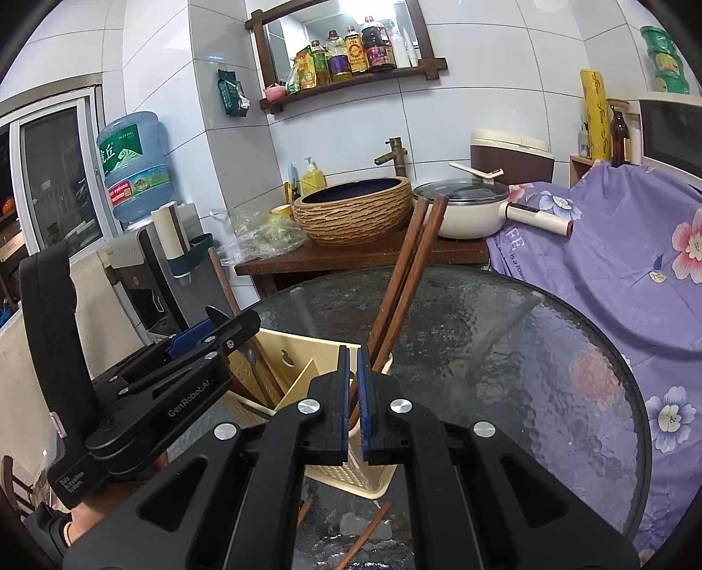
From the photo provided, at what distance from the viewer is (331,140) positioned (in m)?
1.01

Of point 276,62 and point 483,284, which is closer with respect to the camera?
point 483,284

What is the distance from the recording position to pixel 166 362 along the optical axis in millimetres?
157

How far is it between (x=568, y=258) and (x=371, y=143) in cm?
83.1

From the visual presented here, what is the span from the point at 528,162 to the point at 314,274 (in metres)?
0.79

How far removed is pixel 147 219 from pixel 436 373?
94.2 cm

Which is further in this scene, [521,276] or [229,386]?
[521,276]

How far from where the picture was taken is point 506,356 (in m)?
0.32

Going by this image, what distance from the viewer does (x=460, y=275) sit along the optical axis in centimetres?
54.1

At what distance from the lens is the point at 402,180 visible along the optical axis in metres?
0.84

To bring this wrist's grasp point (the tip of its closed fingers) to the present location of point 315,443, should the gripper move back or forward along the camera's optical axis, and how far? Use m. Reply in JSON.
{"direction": "back", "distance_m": 0.062}

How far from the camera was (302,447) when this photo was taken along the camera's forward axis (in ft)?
0.21

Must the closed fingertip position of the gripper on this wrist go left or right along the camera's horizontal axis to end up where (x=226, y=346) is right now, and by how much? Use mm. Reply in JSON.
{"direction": "left", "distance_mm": 76}

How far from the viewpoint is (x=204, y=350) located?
126mm

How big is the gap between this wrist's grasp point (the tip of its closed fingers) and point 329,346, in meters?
0.07

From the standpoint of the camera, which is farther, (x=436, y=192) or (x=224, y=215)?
(x=224, y=215)

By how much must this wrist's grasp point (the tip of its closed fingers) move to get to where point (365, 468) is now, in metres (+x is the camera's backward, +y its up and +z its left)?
(-0.036, -0.100, -0.010)

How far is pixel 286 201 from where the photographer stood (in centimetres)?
114.0

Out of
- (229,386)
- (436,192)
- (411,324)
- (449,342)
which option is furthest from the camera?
(436,192)

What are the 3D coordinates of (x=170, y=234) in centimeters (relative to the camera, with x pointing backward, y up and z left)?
(-68.8, 15.0, 55.6)

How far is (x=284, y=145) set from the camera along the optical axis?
1.07 metres

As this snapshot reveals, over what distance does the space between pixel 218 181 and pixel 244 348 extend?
0.78m

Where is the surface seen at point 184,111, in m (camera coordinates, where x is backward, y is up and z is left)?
(-0.671, 0.603, 0.586)

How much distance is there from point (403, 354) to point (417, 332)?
52 millimetres

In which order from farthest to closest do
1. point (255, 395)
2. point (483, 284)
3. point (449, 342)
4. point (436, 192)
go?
point (436, 192), point (483, 284), point (449, 342), point (255, 395)

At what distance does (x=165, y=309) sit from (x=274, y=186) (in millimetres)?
688

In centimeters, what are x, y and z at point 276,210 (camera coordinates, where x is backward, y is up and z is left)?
(-105.1, 29.6, 30.6)
